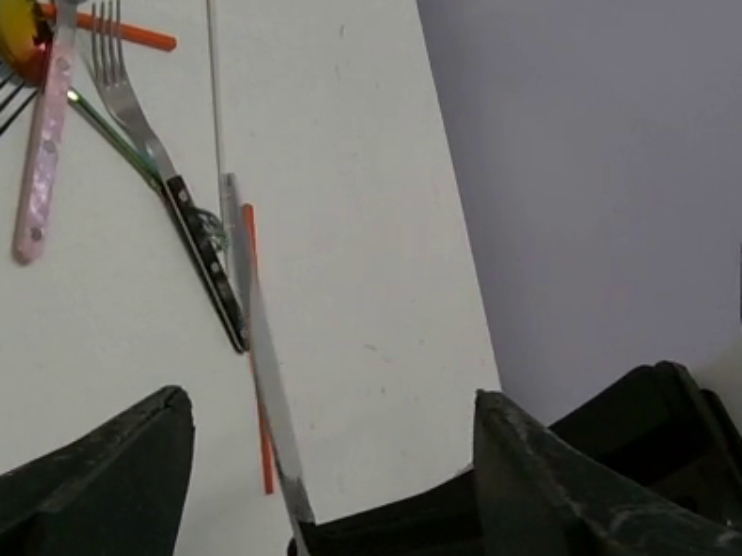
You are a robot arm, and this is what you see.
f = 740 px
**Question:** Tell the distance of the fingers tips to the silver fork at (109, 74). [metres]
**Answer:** The silver fork at (109, 74) lies roughly 0.329 metres from the fingertips.

